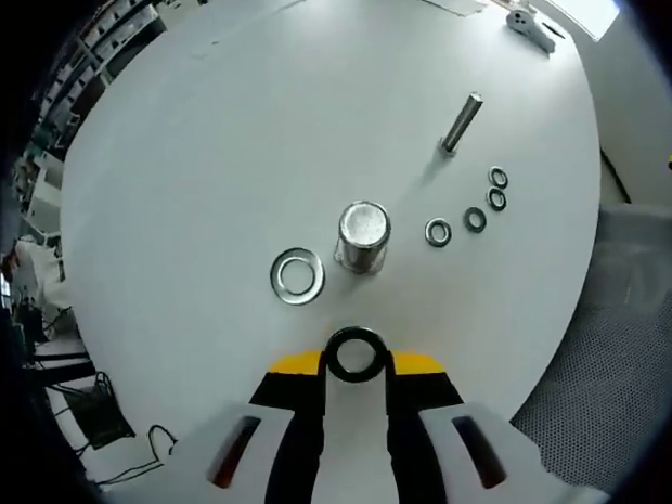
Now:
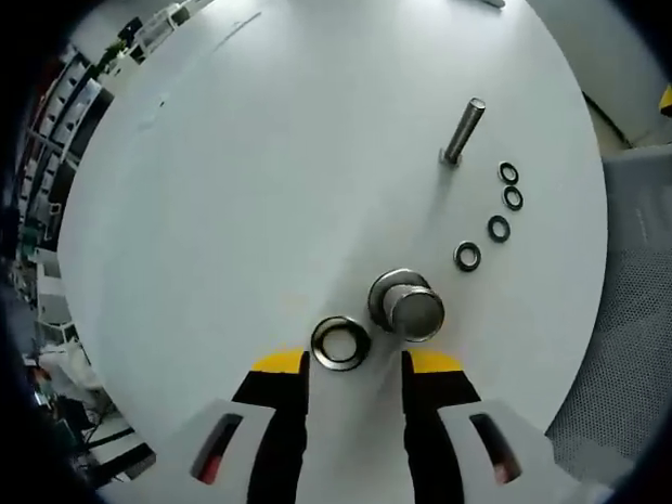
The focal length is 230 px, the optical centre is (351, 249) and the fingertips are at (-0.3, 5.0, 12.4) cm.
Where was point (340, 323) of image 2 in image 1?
[303, 255]
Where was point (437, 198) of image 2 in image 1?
[425, 176]
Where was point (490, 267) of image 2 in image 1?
[458, 249]
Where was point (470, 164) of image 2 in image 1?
[464, 159]
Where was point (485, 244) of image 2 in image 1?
[458, 228]
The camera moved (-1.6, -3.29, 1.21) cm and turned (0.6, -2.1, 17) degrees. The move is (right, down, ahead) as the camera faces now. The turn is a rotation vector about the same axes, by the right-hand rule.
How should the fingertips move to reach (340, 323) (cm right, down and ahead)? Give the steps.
In image 1: (303, 255)
Lens distortion: small
With the camera's turn undone = (303, 255) rotated by (-0.6, 2.1, -17) degrees = (316, 270)
Shift in y = 270 − 323 = -53 px
Pixels from centre = 270 − 249 = 21 px
Depth = (focal length × move down − pixels from centre × move ahead) / shift = (230 × (-3.29) − 21 × 1.21) / (-53) = (-756.7 − 25.41) / (-53) = -782.11 / (-53) = 14.8 cm
Right of the camera = (x − centre x) × depth / focal length = (340 − 351) × 14.8 / 230 = -0.7 cm
Down from the camera = (y − centre y) × depth / focal length = (323 − 249) × 14.8 / 230 = 4.8 cm
From the fingertips = (right, down, depth) − fingertips = (-0.7, 4.8, 14.8) − (-0.3, 5.0, 12.4) = (-0.4, -0.2, 2.4) cm
Between the fingers? no
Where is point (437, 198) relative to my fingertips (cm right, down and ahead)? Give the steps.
In image 1: (425, 176)
Lens distortion: too large to triangulate
Depth by eye ≈ 14.5 cm
Right of the camera ≈ 5.8 cm
Down from the camera ≈ -3.4 cm
From the fingertips = (right, down, depth) − fingertips = (5.8, -3.4, 14.5) − (-0.3, 5.0, 12.4) = (6.1, -8.4, 2.1) cm
Between the fingers? no
